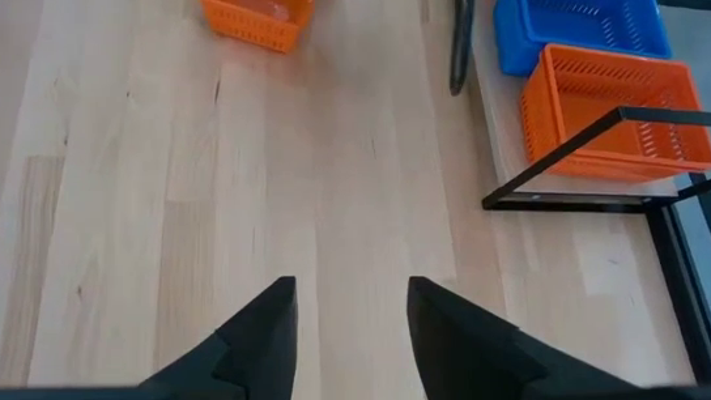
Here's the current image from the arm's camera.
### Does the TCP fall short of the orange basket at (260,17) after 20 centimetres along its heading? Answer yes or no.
Yes

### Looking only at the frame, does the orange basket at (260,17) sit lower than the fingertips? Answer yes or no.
No

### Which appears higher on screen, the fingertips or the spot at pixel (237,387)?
The fingertips

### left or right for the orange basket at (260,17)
Left

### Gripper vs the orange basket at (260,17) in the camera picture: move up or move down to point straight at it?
Up

